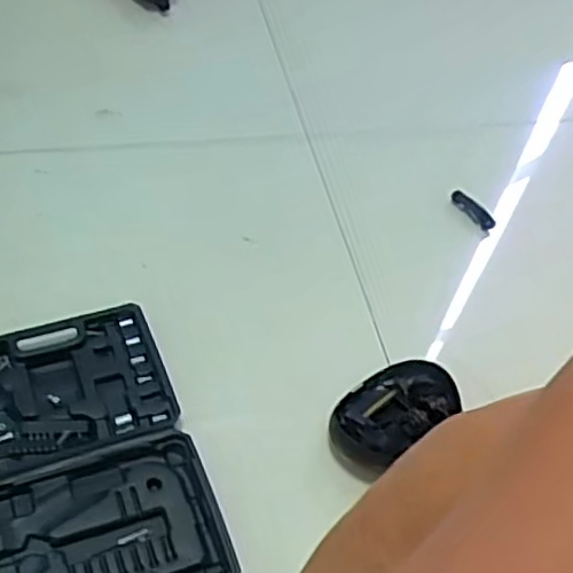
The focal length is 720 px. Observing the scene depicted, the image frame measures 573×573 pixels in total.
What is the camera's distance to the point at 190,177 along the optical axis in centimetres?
125.7

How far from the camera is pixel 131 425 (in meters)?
0.826

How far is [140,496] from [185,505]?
0.050 meters

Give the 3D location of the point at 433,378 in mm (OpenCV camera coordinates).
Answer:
(176, 112, 878)

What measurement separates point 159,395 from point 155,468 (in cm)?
9.3

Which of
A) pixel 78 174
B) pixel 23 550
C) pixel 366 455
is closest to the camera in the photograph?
pixel 23 550

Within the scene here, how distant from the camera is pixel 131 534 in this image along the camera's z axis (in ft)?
2.453

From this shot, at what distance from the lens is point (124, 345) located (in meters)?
0.887

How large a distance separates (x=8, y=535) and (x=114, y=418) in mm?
173

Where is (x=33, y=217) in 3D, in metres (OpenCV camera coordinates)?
(-0.381, -0.104, 1.077)

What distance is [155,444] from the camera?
0.807m

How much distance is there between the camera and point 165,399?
2.782 ft

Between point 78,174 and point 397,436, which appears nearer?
point 397,436

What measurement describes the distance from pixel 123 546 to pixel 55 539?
71 millimetres

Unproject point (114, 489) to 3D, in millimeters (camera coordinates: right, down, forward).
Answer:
(-189, 223, 768)

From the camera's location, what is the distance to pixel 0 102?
162.7cm

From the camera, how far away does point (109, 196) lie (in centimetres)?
115.7

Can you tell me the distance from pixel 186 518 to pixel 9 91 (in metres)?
1.203

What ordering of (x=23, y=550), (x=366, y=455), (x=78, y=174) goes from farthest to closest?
(x=78, y=174)
(x=366, y=455)
(x=23, y=550)

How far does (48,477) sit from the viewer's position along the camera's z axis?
30.02 inches

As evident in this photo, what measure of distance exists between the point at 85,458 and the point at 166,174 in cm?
57.8

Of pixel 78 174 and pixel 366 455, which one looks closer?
pixel 366 455
